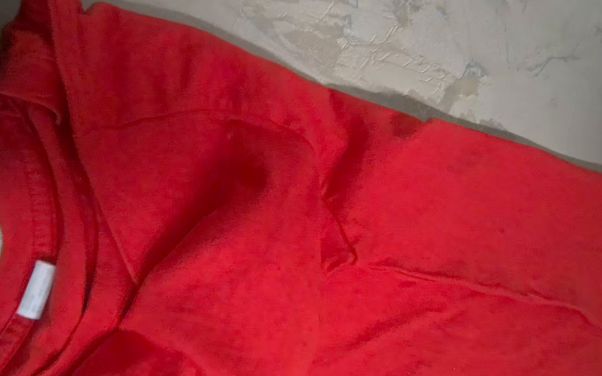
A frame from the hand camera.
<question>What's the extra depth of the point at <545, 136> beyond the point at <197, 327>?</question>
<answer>Depth difference is 18.6 cm.</answer>
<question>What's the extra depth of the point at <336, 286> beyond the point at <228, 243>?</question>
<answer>Depth difference is 5.8 cm.</answer>
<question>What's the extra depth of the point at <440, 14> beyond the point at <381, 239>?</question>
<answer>Depth difference is 6.9 cm.</answer>
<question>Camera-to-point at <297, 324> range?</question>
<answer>Around 19.9 cm.</answer>
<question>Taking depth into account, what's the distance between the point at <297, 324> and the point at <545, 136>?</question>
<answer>It comes to 27.0 cm.</answer>
